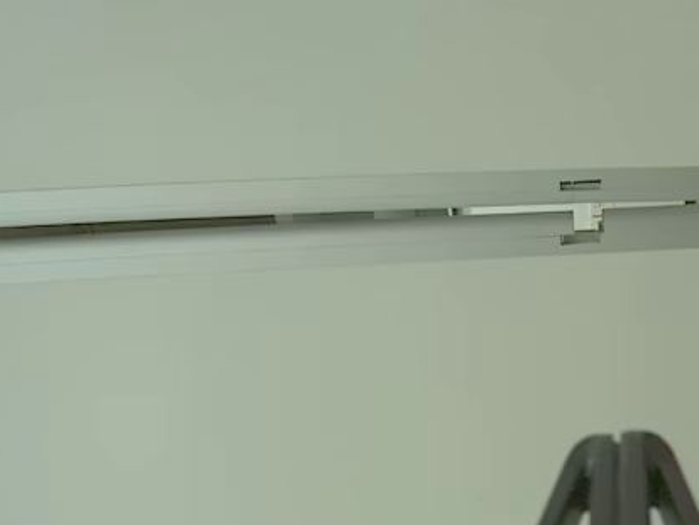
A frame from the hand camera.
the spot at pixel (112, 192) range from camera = 30.9 inches.
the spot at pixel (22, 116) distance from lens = 30.6 inches.
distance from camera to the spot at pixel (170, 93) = 29.3 inches.
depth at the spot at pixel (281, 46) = 27.9 inches.
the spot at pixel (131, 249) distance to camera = 31.2 inches.
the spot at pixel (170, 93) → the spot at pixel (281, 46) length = 3.9 inches.
